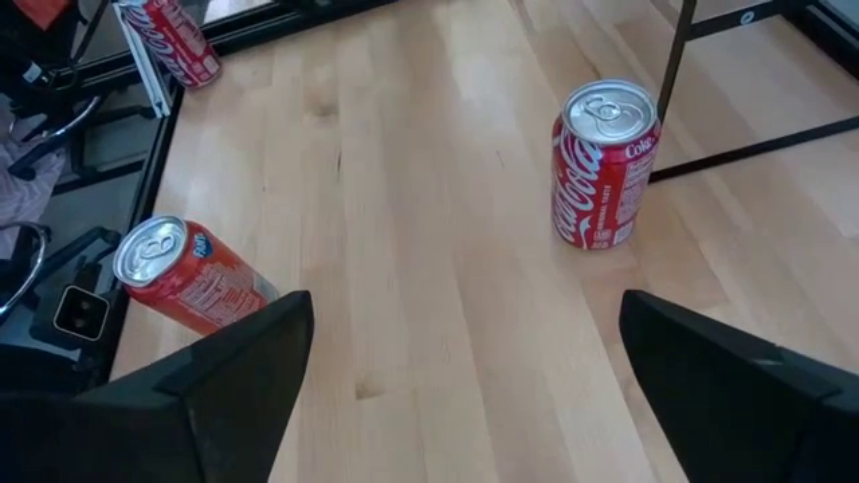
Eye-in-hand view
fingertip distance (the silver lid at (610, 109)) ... 21.0 centimetres
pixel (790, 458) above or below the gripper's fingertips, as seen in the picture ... below
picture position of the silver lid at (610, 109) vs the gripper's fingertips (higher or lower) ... higher
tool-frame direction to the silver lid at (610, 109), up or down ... up
